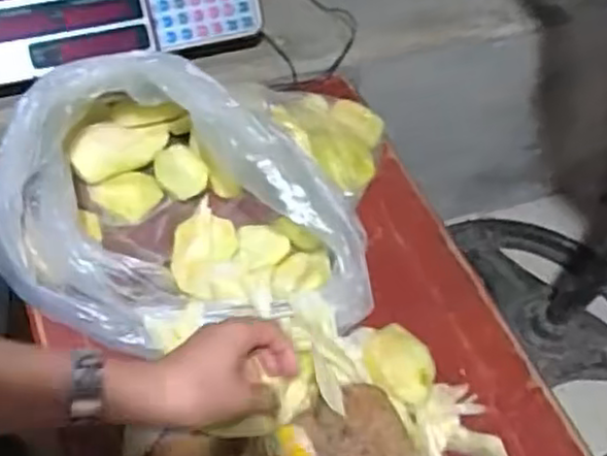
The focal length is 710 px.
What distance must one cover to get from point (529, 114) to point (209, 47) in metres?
0.57

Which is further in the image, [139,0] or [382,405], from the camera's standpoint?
[139,0]

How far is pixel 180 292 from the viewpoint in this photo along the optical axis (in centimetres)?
67.2

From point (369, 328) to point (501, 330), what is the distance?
0.14m

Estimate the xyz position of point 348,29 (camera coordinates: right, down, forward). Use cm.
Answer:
(5.3, -24.9, 92.6)

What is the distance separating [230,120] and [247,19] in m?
0.24

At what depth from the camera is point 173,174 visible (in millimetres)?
758

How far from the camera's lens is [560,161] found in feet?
4.48

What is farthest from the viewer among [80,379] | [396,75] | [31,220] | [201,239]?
[396,75]

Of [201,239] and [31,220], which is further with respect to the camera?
[201,239]

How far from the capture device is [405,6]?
1.00 metres

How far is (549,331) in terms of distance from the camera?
1.17 metres

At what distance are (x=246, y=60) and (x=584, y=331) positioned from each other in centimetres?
69.4

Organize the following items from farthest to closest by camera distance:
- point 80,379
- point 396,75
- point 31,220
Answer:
point 396,75
point 31,220
point 80,379

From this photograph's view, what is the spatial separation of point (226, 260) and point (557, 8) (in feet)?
2.20

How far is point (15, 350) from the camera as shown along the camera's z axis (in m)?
0.43

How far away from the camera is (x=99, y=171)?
74.1 cm

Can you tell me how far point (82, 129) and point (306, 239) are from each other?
0.27m

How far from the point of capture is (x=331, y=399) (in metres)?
0.63

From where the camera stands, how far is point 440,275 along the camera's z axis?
75.2cm

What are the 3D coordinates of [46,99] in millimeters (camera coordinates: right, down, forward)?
(-239, -120, 641)

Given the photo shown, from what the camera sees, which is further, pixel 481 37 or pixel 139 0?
pixel 481 37

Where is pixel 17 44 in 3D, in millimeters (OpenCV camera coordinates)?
(-310, -199, 744)
